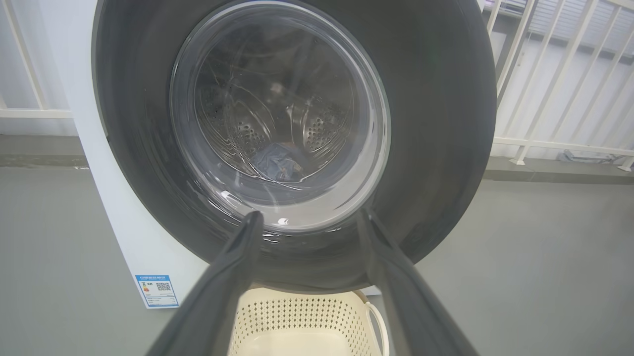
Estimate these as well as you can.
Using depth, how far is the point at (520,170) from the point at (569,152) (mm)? 378mm
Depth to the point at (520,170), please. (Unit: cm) 132.9cm
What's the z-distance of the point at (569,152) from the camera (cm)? 136.4cm
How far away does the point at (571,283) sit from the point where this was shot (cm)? 69.1cm
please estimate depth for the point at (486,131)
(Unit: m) 0.227m
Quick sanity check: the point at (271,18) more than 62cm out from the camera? No
